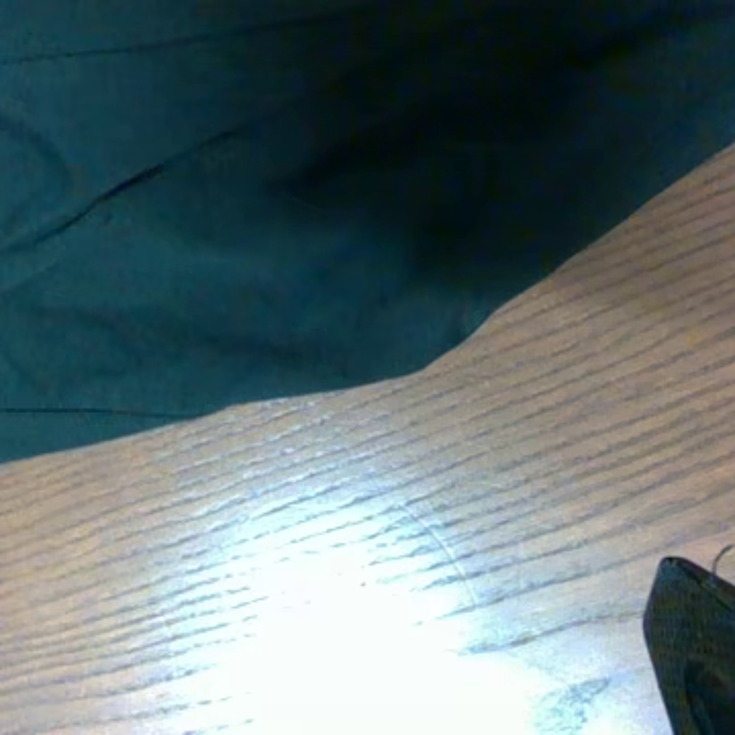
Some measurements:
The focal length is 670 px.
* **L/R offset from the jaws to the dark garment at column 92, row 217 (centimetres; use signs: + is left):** 7.2
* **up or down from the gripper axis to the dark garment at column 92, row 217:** up
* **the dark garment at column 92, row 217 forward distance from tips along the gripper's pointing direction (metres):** 0.134
